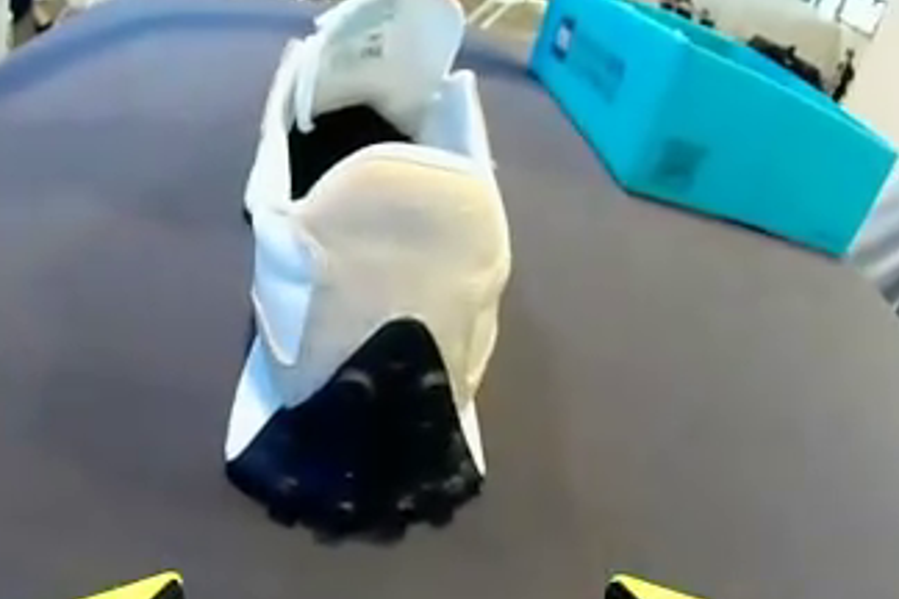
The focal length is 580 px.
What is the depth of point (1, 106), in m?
0.38
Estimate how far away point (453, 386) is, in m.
0.16
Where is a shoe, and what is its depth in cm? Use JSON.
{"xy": [370, 192], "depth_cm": 13.3}
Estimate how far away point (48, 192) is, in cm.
30.1
